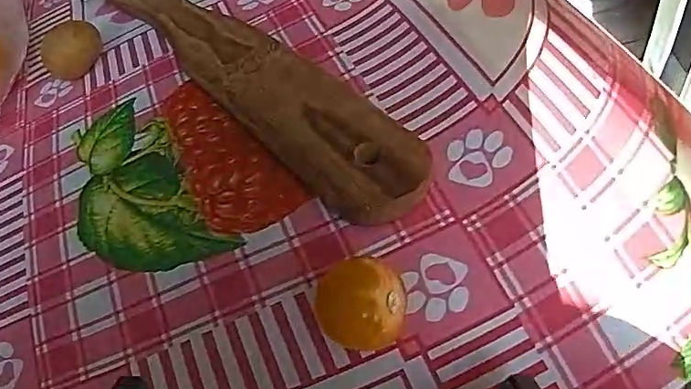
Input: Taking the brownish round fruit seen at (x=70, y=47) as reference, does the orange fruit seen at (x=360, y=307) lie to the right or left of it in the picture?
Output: Right
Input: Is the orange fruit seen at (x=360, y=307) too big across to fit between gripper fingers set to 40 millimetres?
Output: Nope
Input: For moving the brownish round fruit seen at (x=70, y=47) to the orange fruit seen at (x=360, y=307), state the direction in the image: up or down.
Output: Down
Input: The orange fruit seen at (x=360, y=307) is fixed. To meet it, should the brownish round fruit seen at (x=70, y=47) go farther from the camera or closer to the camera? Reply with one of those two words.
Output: Closer
